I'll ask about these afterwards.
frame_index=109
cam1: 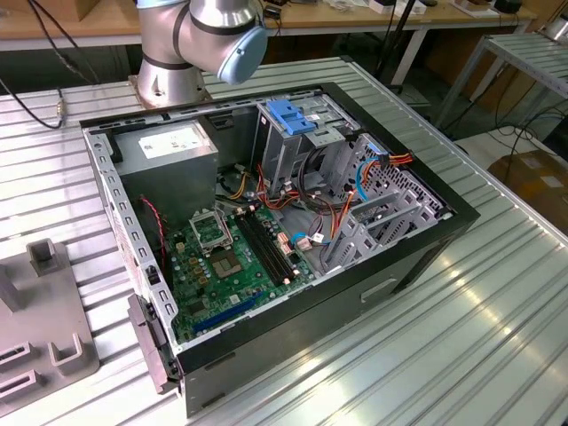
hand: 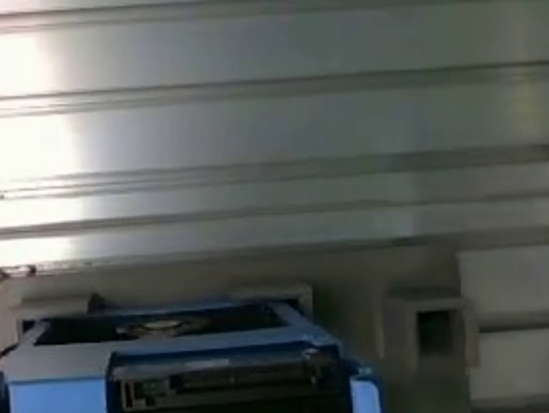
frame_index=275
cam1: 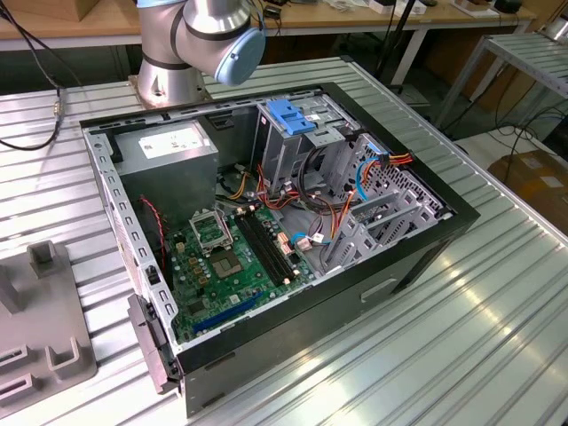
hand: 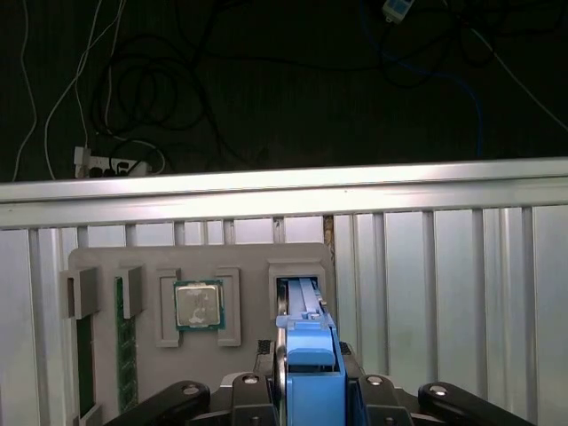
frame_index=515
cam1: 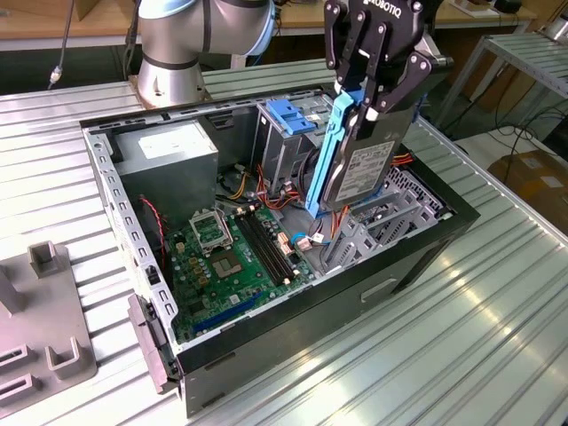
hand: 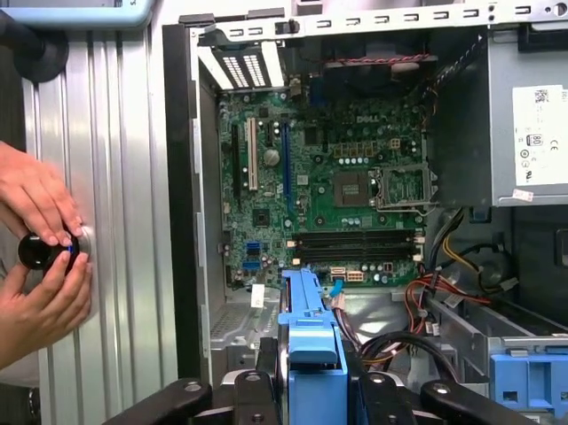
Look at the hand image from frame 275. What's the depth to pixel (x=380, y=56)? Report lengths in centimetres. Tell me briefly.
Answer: Measured from the camera, pixel (x=380, y=56) is 110 cm away.
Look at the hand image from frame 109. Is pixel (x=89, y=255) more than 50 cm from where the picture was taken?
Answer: No.
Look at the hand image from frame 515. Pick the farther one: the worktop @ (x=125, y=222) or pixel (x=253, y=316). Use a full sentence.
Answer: Between pixel (x=253, y=316) and the worktop @ (x=125, y=222), the one that lies farther from the camera is the worktop @ (x=125, y=222).
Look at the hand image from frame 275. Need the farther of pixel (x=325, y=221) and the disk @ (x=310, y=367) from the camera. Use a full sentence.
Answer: Between the disk @ (x=310, y=367) and pixel (x=325, y=221), the one that lies farther from the camera is pixel (x=325, y=221).
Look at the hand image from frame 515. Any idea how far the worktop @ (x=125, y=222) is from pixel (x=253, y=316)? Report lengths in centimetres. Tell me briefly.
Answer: From the worktop @ (x=125, y=222) to pixel (x=253, y=316) it is 22 cm.
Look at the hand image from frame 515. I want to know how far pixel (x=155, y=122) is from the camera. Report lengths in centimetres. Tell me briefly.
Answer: From the lens, pixel (x=155, y=122) is about 46 cm away.
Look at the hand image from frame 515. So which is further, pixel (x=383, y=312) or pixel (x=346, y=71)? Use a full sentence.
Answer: Measured from the camera, the farther of pixel (x=383, y=312) and pixel (x=346, y=71) is pixel (x=383, y=312).
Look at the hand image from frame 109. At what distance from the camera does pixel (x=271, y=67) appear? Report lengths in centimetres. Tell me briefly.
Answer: The camera's distance to pixel (x=271, y=67) comes out to 38 cm.
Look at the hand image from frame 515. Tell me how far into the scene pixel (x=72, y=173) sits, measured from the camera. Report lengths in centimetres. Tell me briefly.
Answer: The camera sees pixel (x=72, y=173) at a depth of 47 cm.
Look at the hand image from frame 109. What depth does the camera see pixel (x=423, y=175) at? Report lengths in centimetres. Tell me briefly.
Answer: The camera depth at pixel (x=423, y=175) is 39 cm.
